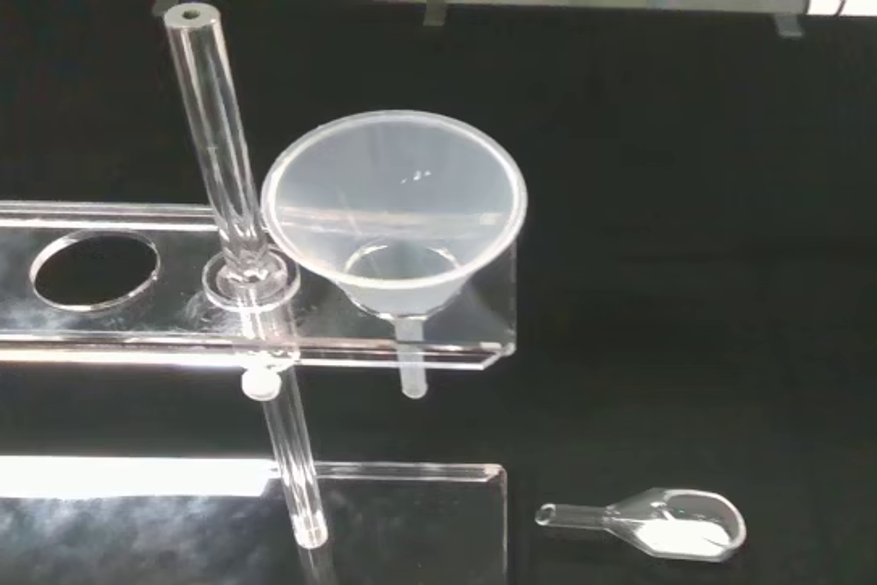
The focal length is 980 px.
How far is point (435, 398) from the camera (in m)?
0.575
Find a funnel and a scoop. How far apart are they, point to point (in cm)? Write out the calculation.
Funnel: pixel (393, 210), depth ~ 38.3 cm
Scoop: pixel (664, 526), depth ~ 51.1 cm
Difference across the image ~ 18.7 cm
Depth difference = 51.1 - 38.3 = 12.8 cm
Total distance = sqrt(difference across the image**2 + depth difference**2) = sqrt(18.7**2 + 12.8**2) = 22.7 cm
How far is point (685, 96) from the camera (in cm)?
79.8
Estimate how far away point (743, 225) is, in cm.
69.3
